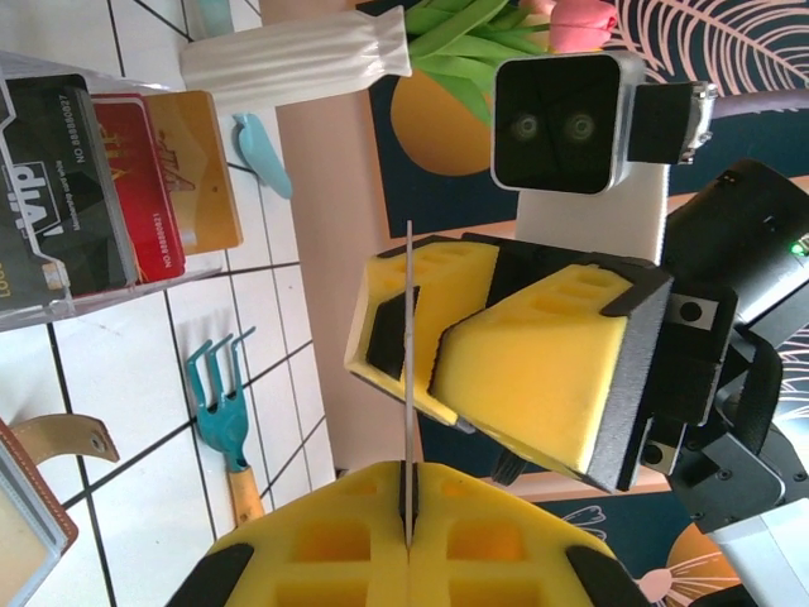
Is a small leftward camera yaw a good way to centre the red card at pixel column 121, row 114?
Yes

Would telling the robot to swing its gripper leftward in the camera frame send it toward it or away from it, with respect to the red card at pixel column 121, row 114?
Toward it

